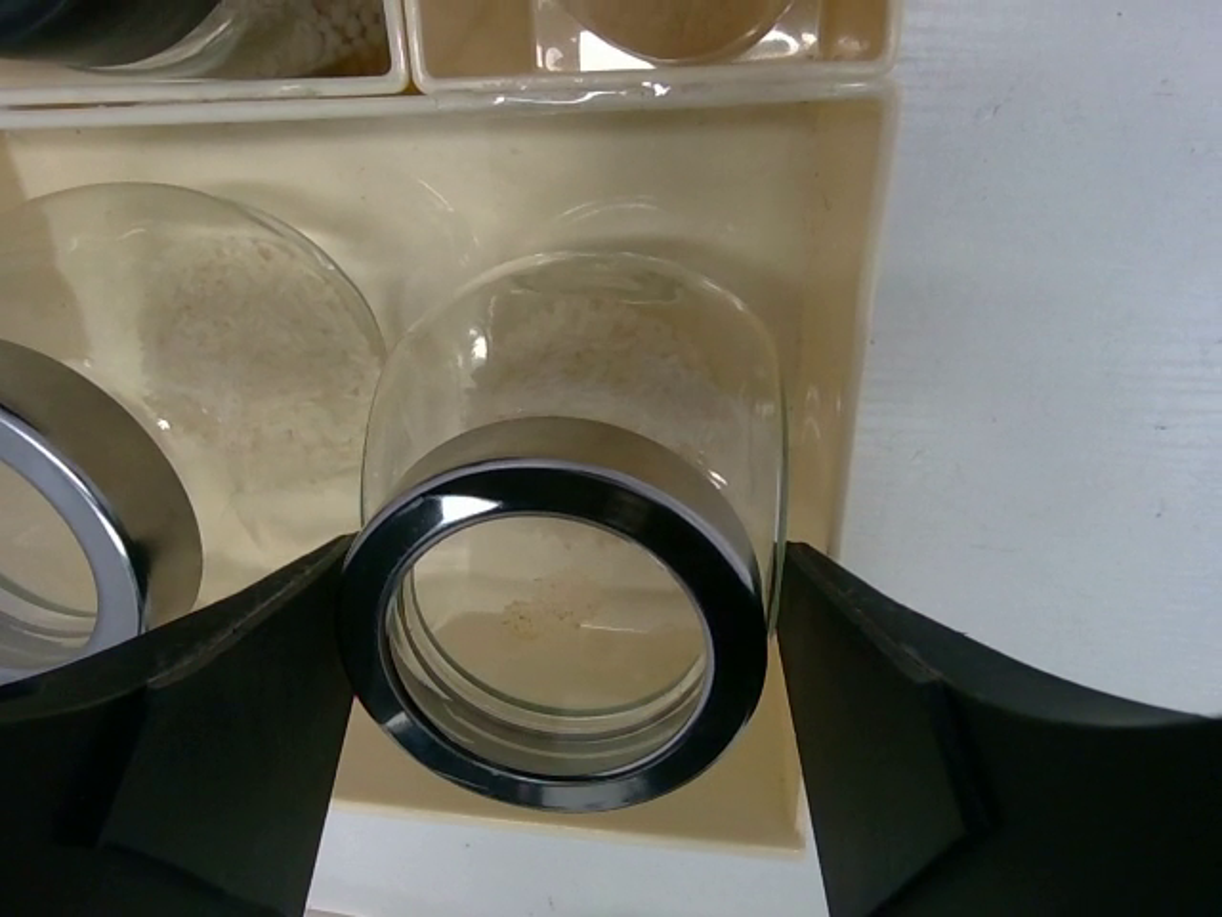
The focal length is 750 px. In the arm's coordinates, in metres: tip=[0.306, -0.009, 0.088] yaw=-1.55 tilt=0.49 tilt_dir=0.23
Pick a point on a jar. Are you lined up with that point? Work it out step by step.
Jar: at (554, 698)
Where the gripper would land: (613, 430)
Error right in the picture ≈ -0.003 m
Error up in the picture ≈ -0.025 m
Picture right, in the arm's axes = (cos(yaw), sin(yaw)) = (cos(-1.55), sin(-1.55)) = (0.021, -1.000)
Picture up, in the arm's axes = (-sin(yaw), cos(yaw)) = (1.000, 0.021)
Move = error right × picture right + error up × picture up = -0.003 × (0.021, -1.000) + (-0.025) × (1.000, 0.021) = (-0.025, 0.002) m
New position = tip + move = (0.306, -0.009) + (-0.025, 0.002) = (0.281, -0.007) m
Distance to move = √((-0.025)² + 0.002²) = 0.025 m
Lined up (within 0.02 m)? 0.025 ≥ 0.02, so no
